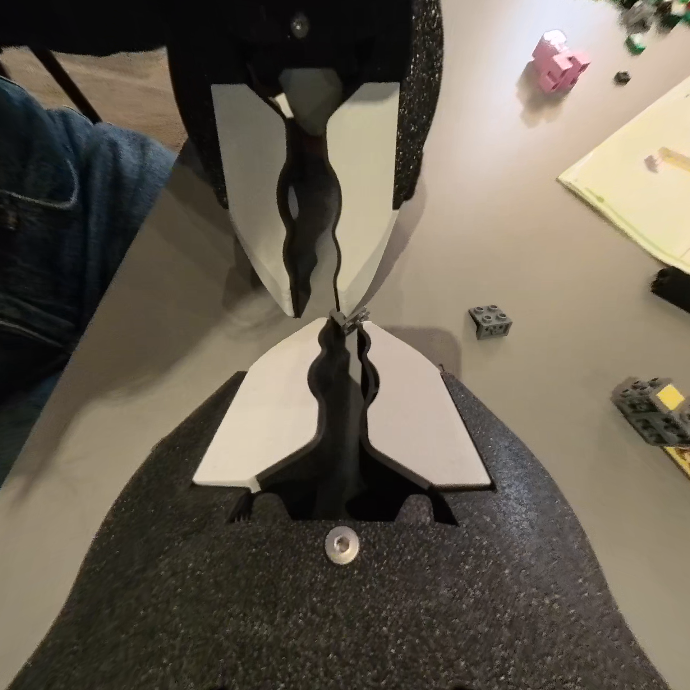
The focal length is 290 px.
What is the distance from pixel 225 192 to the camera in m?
0.118

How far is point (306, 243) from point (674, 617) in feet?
0.786

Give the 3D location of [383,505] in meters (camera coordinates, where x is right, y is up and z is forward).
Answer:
(0.017, -0.072, 0.129)

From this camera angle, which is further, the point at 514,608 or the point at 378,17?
the point at 378,17

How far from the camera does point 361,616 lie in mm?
42

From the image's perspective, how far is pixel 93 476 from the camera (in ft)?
0.421

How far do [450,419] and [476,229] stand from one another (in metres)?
0.142

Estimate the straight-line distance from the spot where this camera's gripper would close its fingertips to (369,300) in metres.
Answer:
0.025

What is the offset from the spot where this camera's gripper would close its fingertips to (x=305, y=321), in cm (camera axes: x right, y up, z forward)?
(-2.1, 0.3, 1.1)

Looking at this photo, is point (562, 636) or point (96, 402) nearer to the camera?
point (562, 636)

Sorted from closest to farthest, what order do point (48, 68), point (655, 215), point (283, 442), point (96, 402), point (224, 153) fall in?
point (283, 442)
point (224, 153)
point (96, 402)
point (655, 215)
point (48, 68)

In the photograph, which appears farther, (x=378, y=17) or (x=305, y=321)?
(x=305, y=321)

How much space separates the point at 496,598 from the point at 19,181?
317mm

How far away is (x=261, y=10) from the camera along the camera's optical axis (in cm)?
9.2

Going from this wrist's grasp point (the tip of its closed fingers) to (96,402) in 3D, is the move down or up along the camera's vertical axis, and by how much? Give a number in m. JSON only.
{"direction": "down", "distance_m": 0.037}

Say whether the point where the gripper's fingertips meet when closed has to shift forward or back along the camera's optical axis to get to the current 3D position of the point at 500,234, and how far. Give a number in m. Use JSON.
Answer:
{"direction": "forward", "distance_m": 0.032}

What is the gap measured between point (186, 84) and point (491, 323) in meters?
0.161

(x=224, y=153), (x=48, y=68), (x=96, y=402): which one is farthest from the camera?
(x=48, y=68)

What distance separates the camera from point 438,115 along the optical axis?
20.2 cm

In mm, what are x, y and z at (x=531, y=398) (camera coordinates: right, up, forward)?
(94, -27, 146)

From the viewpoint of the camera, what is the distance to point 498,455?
0.226ft

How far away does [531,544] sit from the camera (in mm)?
53

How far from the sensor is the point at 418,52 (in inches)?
3.80

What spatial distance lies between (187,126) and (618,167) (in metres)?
0.259

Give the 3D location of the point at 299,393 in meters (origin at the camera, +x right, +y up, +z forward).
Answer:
(-0.014, -0.014, 0.086)

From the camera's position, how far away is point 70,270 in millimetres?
214
